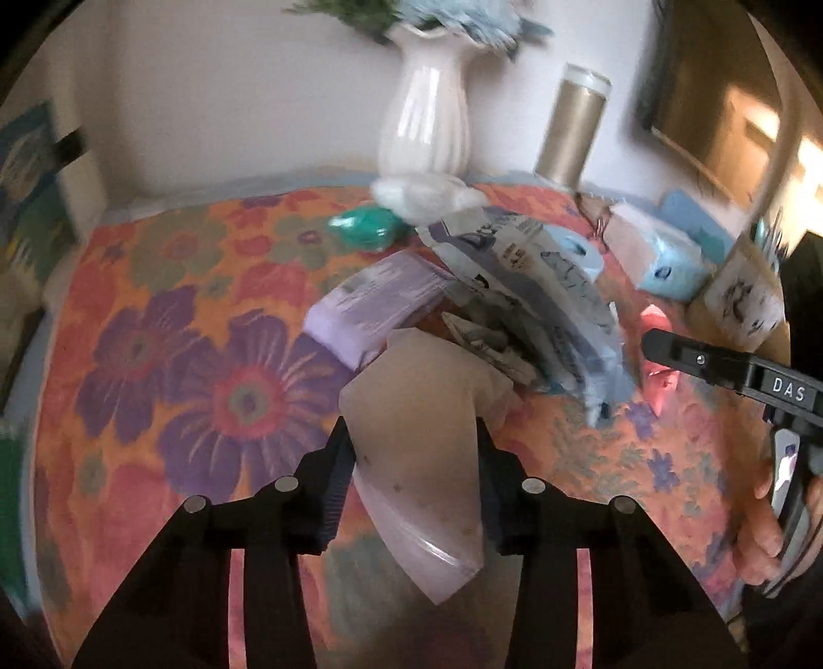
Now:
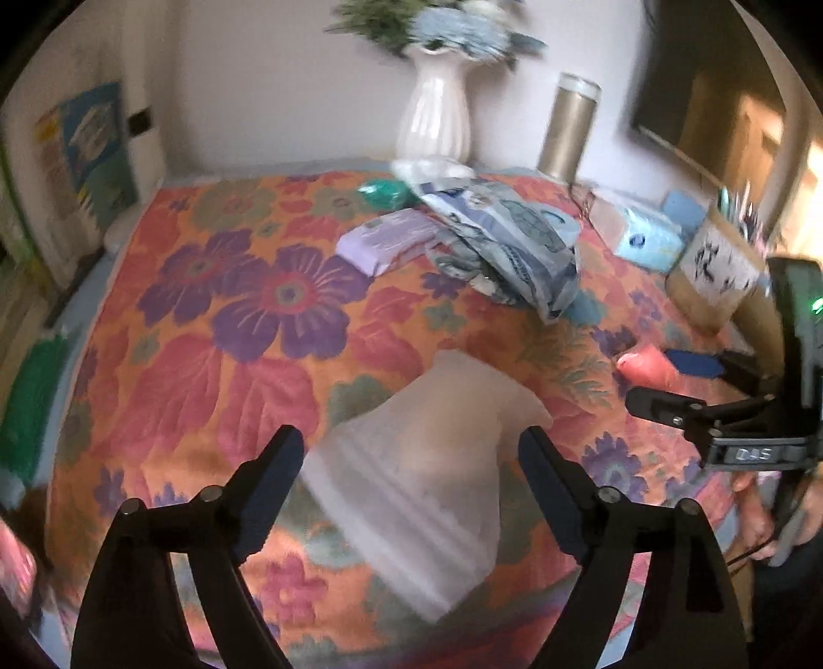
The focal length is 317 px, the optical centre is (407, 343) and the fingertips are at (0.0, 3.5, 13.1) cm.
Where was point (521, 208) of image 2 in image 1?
[564, 263]
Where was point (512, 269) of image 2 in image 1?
[553, 353]
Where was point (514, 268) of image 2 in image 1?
[556, 351]
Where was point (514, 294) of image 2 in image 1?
[549, 381]
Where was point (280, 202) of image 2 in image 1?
[233, 241]
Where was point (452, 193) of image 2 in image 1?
[477, 242]
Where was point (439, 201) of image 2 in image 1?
[460, 256]
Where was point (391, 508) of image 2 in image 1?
out of view
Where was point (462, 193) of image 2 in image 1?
[491, 244]
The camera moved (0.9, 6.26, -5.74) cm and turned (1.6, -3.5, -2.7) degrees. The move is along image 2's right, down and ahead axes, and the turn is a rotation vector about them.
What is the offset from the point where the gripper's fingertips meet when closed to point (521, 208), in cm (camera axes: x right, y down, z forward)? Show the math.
Match in image 1: (564, 263)
Lens distortion: too large to triangulate
Depth ≈ 19.7 cm
Right of the camera ≈ 8.0 cm
Down from the camera ≈ -9.5 cm
Offset = (right, down, depth) - fingertips = (8.0, -9.5, 19.7) - (0.0, 3.5, 13.1) = (8.0, -13.0, 6.6) cm
Would the fingertips close on that exact spot? no
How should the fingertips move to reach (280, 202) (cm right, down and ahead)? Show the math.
Match in image 1: (233, 241)
Lens distortion: too large to triangulate
Depth ≈ 28.1 cm
Right of the camera ≈ -13.0 cm
Down from the camera ≈ -14.4 cm
Offset = (right, down, depth) - fingertips = (-13.0, -14.4, 28.1) - (0.0, 3.5, 13.1) = (-13.0, -17.9, 15.0) cm
Would the fingertips close on that exact spot? no
